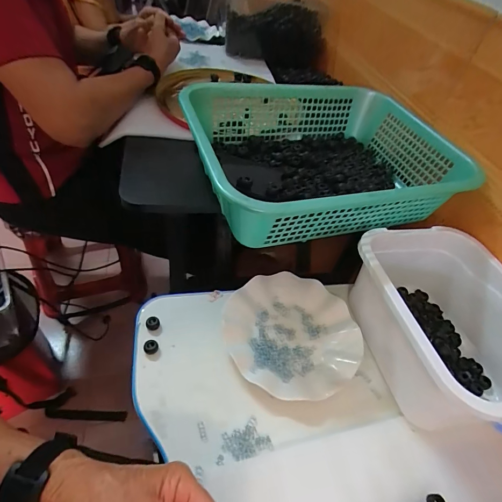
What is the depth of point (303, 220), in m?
0.449
